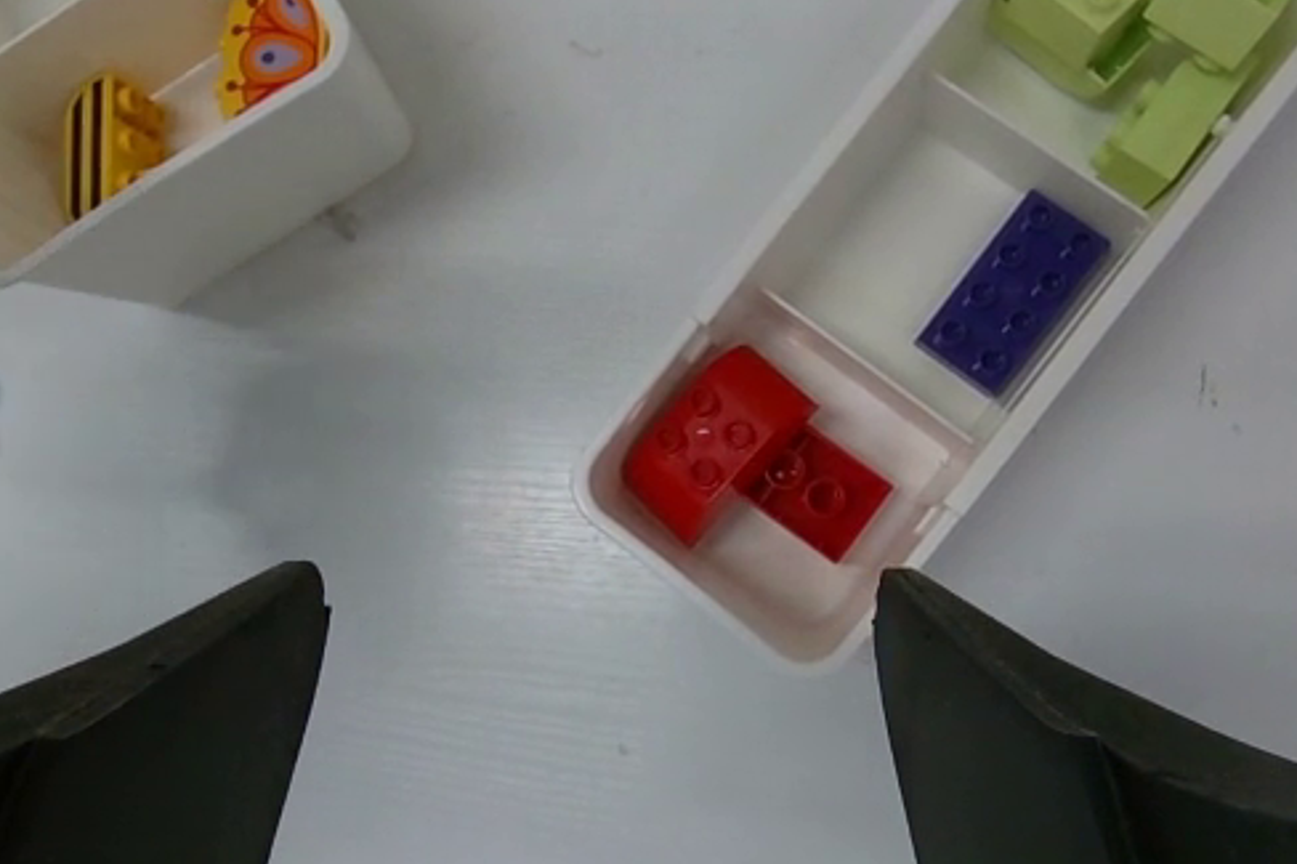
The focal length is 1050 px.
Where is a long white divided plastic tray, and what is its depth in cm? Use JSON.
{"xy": [843, 272], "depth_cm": 36.4}
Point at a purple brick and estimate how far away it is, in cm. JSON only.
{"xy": [1032, 267], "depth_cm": 34.4}
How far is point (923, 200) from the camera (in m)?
0.362
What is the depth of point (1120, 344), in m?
0.353
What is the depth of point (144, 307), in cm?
40.8
